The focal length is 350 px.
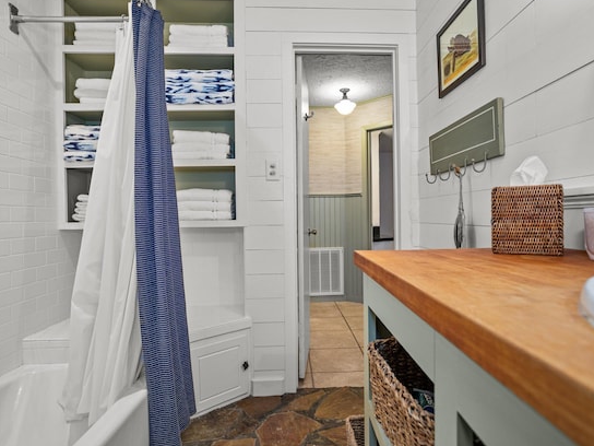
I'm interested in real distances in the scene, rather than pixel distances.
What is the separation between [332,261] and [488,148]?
315 centimetres

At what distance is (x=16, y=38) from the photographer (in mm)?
1798

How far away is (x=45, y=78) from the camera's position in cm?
202

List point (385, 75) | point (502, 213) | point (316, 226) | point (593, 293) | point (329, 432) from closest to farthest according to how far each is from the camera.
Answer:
point (593, 293) < point (502, 213) < point (329, 432) < point (385, 75) < point (316, 226)

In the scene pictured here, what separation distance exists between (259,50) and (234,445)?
222 centimetres

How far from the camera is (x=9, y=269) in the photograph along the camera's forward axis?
1690 mm

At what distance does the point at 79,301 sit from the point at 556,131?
1729mm

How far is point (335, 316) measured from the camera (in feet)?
12.6

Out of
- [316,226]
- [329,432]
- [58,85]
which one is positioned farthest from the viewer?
[316,226]

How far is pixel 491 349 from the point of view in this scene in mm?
304

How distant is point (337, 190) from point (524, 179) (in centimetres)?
344

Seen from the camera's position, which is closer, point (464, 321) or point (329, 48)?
point (464, 321)

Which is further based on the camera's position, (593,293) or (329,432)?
(329,432)

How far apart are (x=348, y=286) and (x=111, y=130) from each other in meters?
3.55

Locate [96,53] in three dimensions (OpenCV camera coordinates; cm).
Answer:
(-117, -99, 210)

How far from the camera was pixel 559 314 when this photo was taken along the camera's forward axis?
343 millimetres

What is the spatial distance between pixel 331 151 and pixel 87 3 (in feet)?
9.51

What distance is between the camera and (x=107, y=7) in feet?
7.46

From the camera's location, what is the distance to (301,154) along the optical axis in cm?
236

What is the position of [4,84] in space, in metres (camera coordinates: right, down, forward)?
(-1.38, -0.65, 1.70)

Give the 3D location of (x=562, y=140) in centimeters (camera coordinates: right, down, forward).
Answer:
(79, -25, 102)

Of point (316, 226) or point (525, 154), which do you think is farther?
point (316, 226)

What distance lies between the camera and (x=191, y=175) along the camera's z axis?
2417 mm
